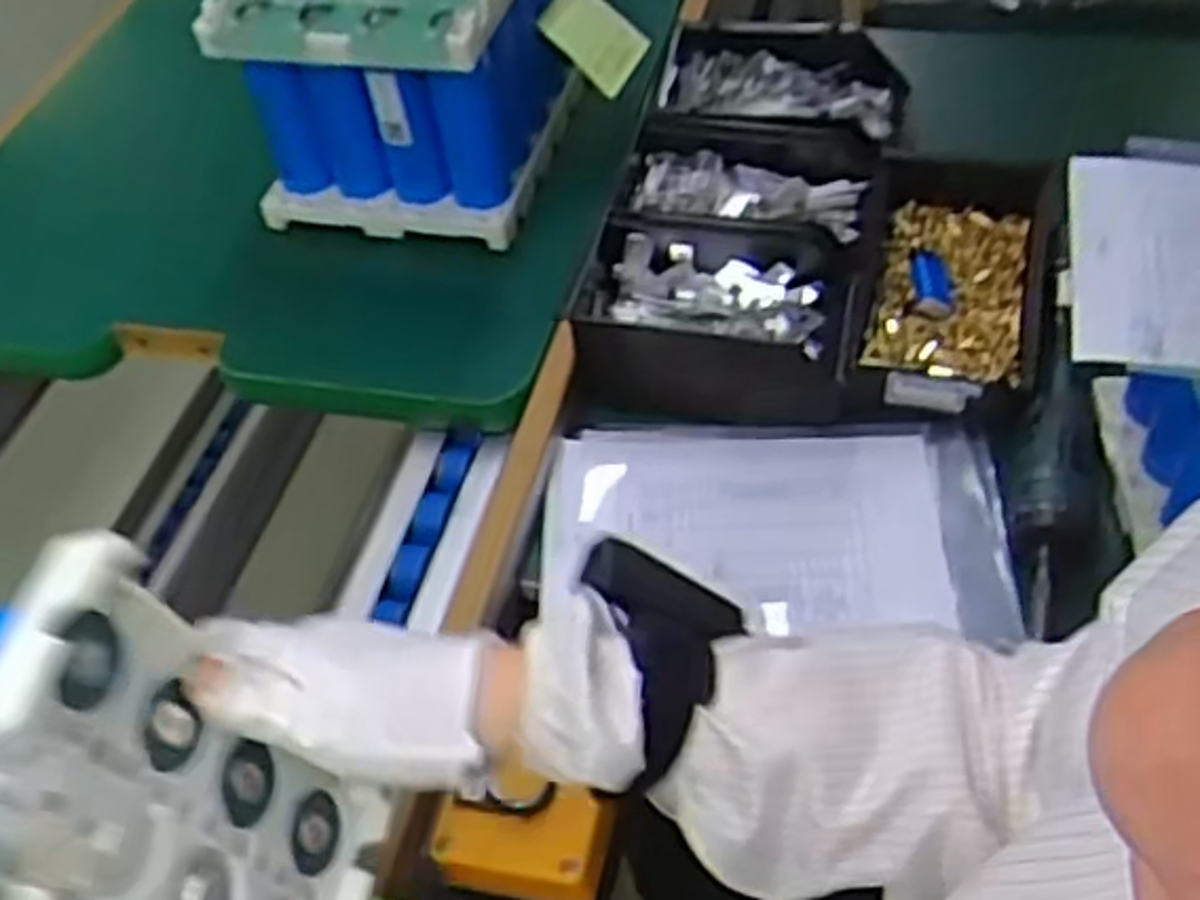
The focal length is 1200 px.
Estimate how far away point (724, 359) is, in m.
0.706
